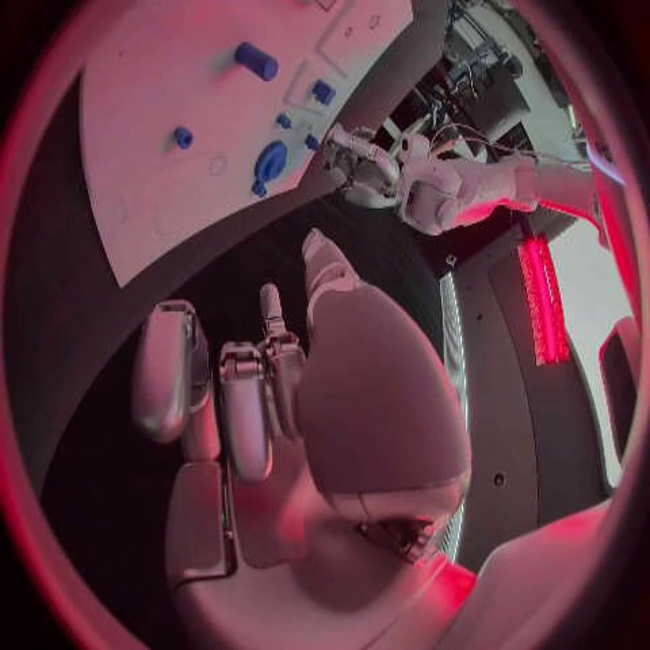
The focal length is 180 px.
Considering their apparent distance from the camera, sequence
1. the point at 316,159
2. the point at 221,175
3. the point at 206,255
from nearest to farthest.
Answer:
1. the point at 221,175
2. the point at 206,255
3. the point at 316,159

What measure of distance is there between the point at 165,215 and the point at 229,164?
89 millimetres

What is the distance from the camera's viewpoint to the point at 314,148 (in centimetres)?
27.7

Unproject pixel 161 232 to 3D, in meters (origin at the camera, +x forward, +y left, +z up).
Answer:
(0.150, 0.175, 0.082)

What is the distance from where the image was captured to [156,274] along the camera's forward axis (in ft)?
0.625

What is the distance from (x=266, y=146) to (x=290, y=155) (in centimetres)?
8.0

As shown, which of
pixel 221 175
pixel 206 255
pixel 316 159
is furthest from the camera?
pixel 316 159

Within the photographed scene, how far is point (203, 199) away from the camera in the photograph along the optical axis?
17.9 centimetres

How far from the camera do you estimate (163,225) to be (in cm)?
14.5

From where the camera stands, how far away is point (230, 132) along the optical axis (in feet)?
0.450

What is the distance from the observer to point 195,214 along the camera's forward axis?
18.4cm

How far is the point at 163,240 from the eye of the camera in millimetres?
160

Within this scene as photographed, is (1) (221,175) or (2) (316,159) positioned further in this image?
(2) (316,159)

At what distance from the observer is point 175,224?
0.162 metres

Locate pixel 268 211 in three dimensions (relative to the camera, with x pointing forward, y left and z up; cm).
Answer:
(37.9, 11.4, 20.4)

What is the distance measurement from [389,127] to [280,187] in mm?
1459

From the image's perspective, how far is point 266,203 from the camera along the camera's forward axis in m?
0.343

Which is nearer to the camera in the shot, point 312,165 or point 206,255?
point 206,255

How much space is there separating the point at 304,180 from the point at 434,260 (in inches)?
108.62

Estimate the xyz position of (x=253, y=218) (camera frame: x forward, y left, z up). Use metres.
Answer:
(0.344, 0.135, 0.175)

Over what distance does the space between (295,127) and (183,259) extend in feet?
0.770

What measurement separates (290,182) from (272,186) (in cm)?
6.6
